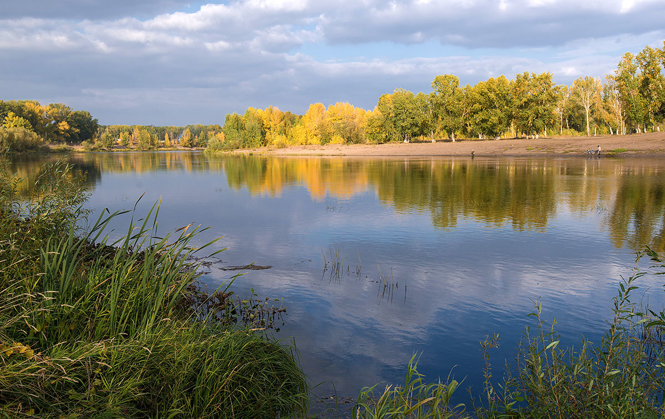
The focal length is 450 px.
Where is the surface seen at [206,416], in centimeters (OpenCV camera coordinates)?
(-124, 205, 446)

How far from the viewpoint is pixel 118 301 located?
5.64 meters

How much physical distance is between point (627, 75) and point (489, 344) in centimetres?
8253

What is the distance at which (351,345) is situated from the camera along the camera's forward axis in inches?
295

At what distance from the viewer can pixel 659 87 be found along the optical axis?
67875 mm

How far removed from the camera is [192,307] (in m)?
7.59

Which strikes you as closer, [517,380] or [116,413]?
[116,413]

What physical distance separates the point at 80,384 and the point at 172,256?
274 cm

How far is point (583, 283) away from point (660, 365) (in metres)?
6.31

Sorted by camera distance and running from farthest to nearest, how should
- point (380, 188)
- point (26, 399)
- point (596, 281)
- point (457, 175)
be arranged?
point (457, 175)
point (380, 188)
point (596, 281)
point (26, 399)

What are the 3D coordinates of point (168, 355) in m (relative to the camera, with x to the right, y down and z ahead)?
(-1.72, 1.53, 4.72)

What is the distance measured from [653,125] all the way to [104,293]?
303 ft

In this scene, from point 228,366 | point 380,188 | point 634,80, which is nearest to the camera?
point 228,366

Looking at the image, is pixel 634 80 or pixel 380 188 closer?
pixel 380 188

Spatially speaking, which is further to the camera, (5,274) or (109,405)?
(5,274)

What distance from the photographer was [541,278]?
10.6 meters

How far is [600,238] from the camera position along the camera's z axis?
14.4 meters

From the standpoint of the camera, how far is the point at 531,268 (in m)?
11.4

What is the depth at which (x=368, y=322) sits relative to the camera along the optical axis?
331 inches

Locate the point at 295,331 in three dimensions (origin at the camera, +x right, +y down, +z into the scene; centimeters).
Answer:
(-65, 214, 795)

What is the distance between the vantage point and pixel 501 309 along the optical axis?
880 cm

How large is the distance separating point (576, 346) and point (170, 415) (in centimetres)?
619

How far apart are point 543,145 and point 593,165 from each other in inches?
1093
